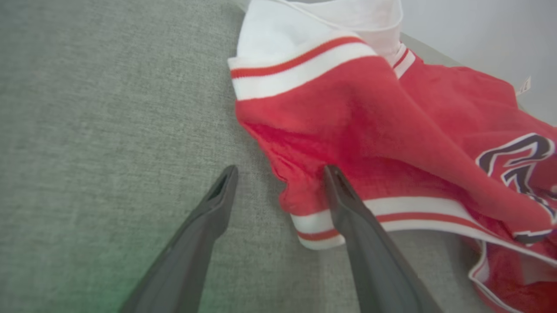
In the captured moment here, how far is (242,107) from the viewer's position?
0.092 m

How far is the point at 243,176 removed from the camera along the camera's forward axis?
0.102 metres

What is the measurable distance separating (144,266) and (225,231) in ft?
0.104

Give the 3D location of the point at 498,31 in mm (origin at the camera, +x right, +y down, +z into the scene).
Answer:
(514, -314, 456)

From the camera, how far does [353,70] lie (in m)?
0.080

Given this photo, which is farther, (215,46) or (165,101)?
(215,46)

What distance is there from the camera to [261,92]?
0.307 ft

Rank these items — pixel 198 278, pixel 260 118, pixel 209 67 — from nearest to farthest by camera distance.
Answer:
pixel 198 278, pixel 260 118, pixel 209 67

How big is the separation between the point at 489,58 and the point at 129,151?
2.618 feet

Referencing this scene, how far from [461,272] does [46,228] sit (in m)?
0.221

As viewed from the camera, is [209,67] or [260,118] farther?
[209,67]

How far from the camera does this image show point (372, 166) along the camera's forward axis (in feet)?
0.341

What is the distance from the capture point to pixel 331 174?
0.310 ft

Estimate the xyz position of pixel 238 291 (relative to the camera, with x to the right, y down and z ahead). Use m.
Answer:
(-0.016, 0.052, 0.085)

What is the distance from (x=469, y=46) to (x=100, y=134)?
733 millimetres

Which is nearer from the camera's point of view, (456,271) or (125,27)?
(125,27)

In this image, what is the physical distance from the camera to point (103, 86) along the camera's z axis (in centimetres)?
9.3

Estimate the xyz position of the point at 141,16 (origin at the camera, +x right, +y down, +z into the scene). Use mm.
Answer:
(-79, -86, 118)

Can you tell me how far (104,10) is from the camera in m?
0.111

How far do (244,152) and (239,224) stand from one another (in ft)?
0.116

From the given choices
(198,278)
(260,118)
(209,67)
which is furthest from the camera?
(209,67)

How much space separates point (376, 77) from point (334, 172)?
0.042 meters

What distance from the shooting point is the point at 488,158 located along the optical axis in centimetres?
12.2
